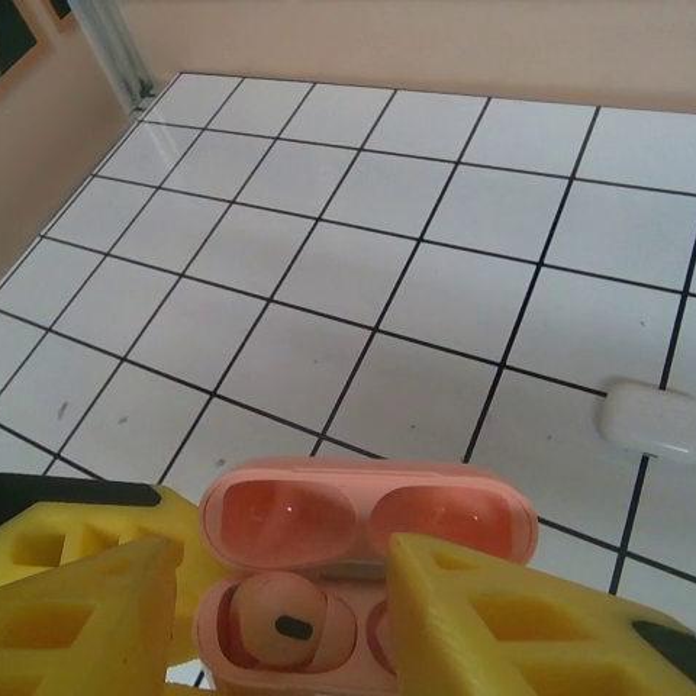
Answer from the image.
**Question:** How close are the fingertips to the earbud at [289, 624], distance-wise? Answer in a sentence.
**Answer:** The distance separating the earbud at [289, 624] from the fingertips is 0.013 m.

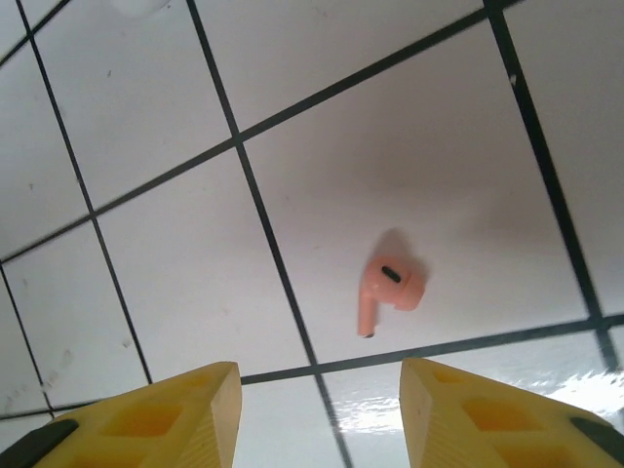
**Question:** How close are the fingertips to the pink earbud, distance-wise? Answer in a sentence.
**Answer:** The distance separating the pink earbud from the fingertips is 0.051 m.

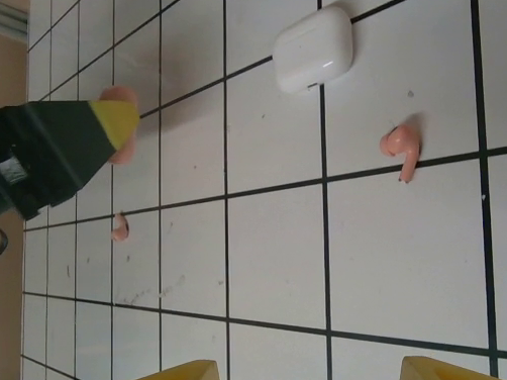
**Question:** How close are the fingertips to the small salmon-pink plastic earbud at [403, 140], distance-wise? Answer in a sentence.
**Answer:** The distance separating the small salmon-pink plastic earbud at [403, 140] from the fingertips is 0.160 m.

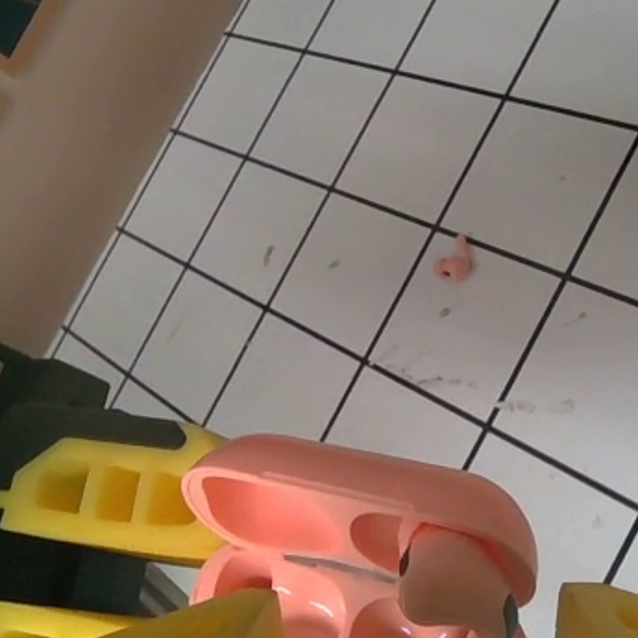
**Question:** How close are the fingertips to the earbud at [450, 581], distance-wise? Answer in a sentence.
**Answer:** The distance separating the earbud at [450, 581] from the fingertips is 0.017 m.

